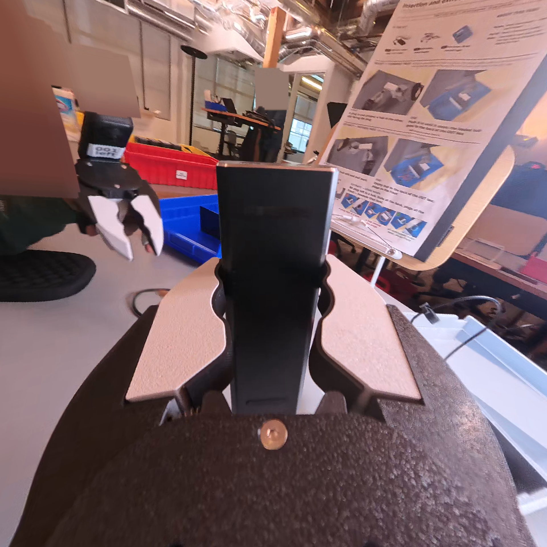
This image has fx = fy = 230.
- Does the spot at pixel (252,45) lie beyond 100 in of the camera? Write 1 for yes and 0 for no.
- 1
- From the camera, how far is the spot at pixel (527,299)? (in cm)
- Roughly 118.4 cm
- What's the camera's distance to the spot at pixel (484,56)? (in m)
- Roughly 0.369 m
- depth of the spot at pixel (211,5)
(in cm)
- Roughly 418.0 cm
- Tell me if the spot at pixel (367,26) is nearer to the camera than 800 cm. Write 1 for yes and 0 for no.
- 1
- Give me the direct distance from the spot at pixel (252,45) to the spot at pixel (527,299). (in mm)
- Roughly 5927 mm
